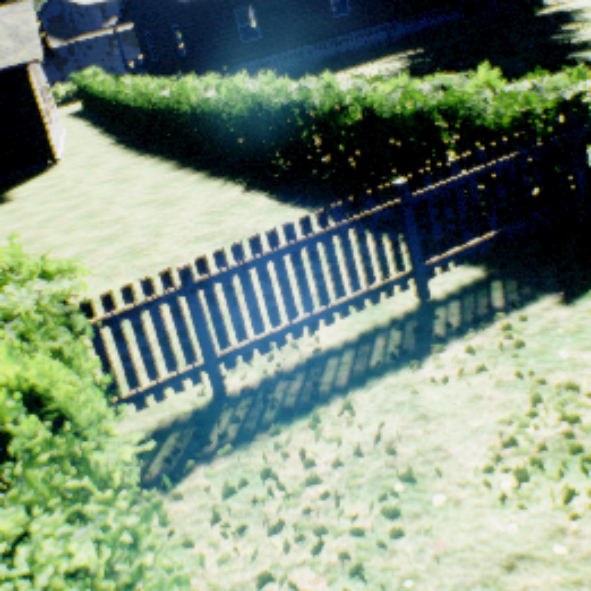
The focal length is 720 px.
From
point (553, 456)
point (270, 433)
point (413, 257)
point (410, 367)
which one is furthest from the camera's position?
point (413, 257)

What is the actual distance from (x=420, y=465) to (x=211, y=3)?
2941cm

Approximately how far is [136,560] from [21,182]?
72.6 ft

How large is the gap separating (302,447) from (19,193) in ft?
56.5

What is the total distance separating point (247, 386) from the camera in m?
7.32

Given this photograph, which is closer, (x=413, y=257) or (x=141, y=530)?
(x=141, y=530)

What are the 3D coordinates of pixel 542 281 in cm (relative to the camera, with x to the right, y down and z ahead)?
(264, -21, 799)

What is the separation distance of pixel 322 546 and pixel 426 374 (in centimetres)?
215

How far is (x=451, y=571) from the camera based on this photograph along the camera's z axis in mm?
4807

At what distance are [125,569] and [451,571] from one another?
3.05 meters

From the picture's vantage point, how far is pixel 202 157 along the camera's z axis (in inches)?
755

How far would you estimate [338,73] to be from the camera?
29336 millimetres

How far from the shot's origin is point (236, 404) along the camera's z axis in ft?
23.5

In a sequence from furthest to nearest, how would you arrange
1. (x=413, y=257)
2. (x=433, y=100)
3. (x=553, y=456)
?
(x=433, y=100)
(x=413, y=257)
(x=553, y=456)

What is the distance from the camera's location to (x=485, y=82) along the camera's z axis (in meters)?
9.91

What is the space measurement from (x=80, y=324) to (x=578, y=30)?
24.2m

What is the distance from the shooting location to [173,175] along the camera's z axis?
17.9 m

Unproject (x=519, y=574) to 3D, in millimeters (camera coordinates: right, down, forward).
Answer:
(1311, 1588, 4677)

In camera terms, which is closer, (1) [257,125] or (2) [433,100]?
(2) [433,100]

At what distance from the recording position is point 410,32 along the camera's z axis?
1528 inches

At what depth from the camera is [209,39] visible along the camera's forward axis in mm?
31311

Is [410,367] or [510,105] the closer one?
[410,367]

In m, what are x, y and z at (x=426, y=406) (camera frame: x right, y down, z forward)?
(1.10, 0.88, 6.42)
